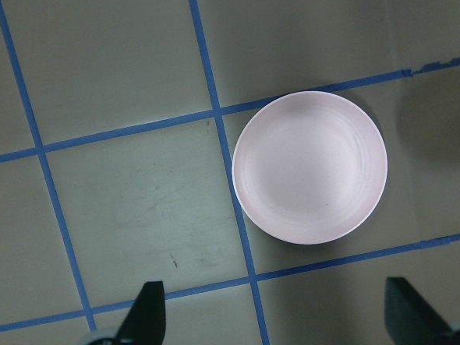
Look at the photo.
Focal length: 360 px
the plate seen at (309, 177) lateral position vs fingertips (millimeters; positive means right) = 77
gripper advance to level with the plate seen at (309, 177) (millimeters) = 330
